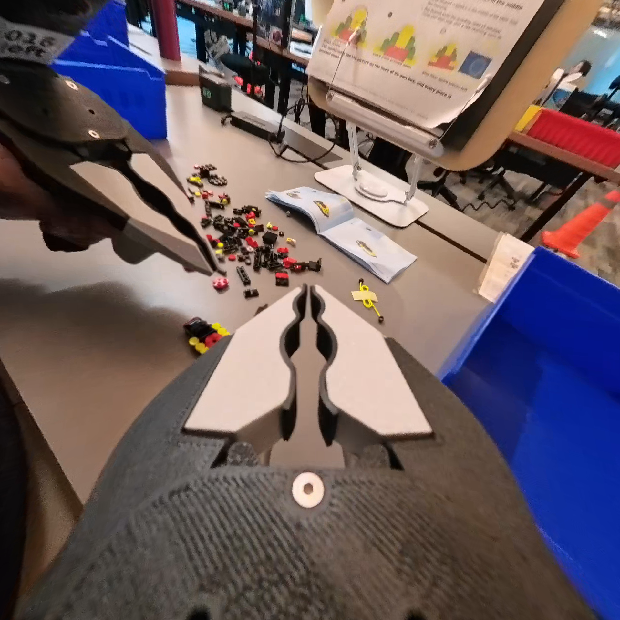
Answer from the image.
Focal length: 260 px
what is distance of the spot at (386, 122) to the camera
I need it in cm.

39.6 centimetres

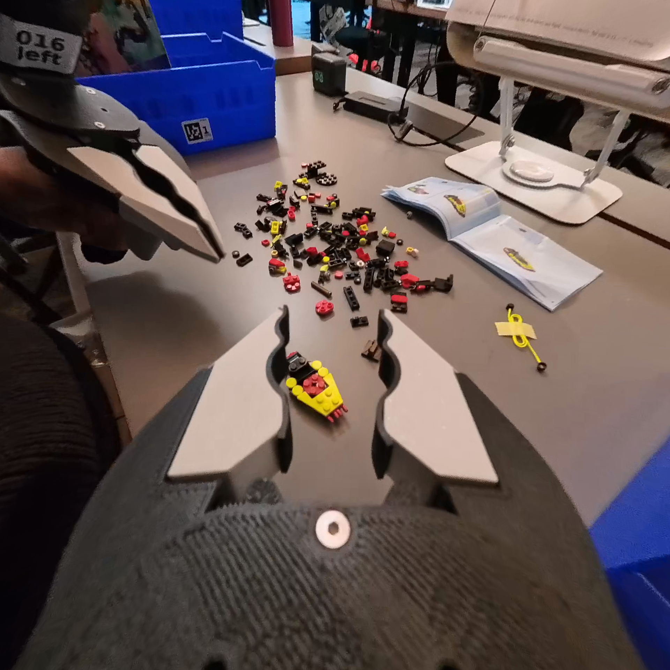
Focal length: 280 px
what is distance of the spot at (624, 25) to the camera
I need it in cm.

26.1 centimetres

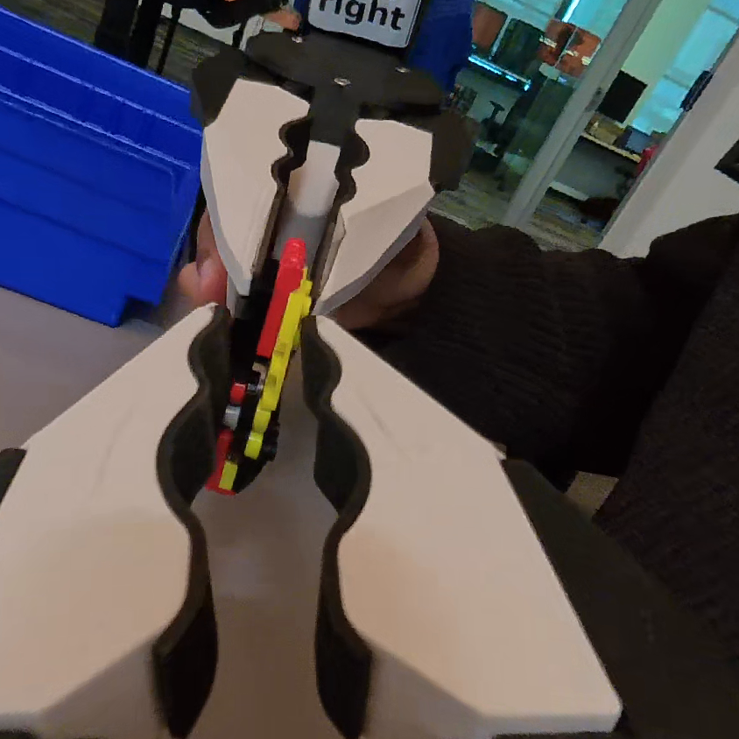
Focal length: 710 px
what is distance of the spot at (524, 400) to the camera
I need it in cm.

38.4 centimetres

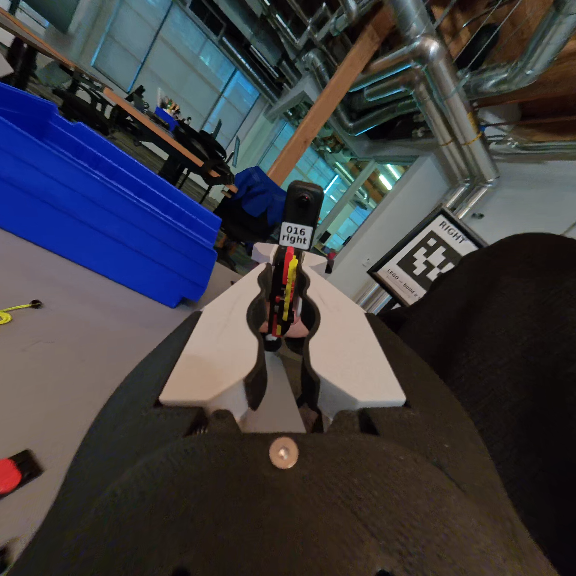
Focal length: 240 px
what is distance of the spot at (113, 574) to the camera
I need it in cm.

3.6 centimetres

